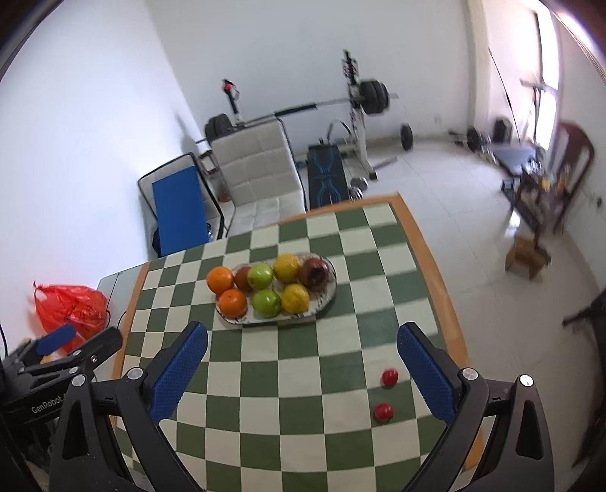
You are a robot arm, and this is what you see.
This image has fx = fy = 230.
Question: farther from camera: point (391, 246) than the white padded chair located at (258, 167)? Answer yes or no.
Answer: No

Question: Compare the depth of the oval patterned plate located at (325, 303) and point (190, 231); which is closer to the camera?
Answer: The oval patterned plate located at (325, 303)

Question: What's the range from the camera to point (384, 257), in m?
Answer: About 0.514 m

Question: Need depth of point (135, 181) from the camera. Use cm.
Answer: About 107.5 cm

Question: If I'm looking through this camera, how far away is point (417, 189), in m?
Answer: About 1.704 m

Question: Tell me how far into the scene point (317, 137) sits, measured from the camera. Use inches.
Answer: About 83.0 in

